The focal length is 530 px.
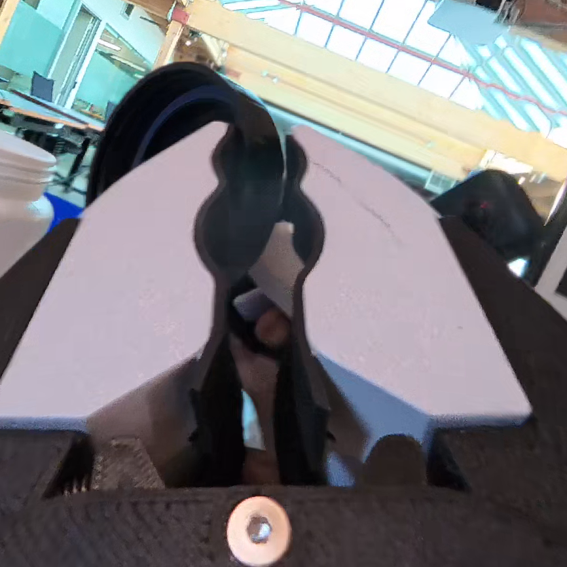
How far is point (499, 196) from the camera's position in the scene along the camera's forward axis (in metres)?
0.247

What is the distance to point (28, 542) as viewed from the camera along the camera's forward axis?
0.054 metres

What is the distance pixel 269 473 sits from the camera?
0.252m

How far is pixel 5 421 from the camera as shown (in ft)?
0.220

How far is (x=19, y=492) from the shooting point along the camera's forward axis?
61mm

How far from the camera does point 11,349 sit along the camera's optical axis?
0.074 meters

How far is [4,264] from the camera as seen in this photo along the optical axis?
0.557ft

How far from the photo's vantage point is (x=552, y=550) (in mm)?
56

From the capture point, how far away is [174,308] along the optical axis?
7.9cm

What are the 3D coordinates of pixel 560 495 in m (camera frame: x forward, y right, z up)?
(0.063, 0.029, -0.021)
